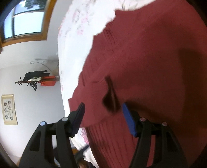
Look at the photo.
the point at (93, 29) distance to camera ... 9.6 inches
spatial distance the point at (125, 134) to the point at (159, 30) ... 7.9 inches
the point at (125, 96) depth estimate ... 5.4 inches
the point at (138, 99) / the point at (93, 29) distance ... 11.1 inches
